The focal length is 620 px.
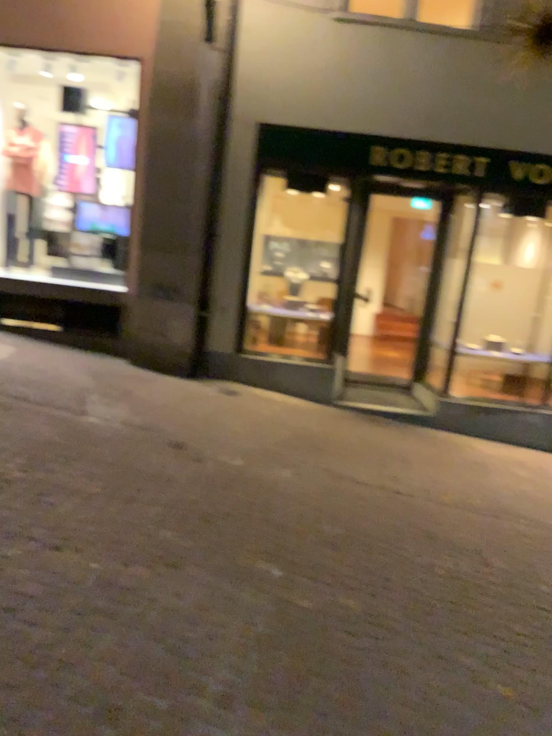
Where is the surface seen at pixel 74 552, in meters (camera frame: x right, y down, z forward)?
(-0.86, 0.83, 2.66)

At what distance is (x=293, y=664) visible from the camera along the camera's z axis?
2.25 meters

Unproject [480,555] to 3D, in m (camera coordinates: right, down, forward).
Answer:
(1.25, 1.19, 3.78)

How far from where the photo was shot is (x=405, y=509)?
4281 mm

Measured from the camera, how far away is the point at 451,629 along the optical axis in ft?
9.22

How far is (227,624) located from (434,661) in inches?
34.1

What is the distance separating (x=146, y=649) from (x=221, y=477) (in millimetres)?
2013

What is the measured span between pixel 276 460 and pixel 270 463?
11cm

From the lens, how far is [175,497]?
357 centimetres

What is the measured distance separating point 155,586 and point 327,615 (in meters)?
0.75

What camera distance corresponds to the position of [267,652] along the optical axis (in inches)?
89.6

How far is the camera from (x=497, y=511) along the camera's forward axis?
4645 mm

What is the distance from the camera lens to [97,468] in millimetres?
3723

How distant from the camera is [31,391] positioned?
492cm

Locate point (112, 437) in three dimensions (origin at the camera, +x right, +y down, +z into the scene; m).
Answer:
(-1.16, 0.55, 4.39)

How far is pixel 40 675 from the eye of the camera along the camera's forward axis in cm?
187

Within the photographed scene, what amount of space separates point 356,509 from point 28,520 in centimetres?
208
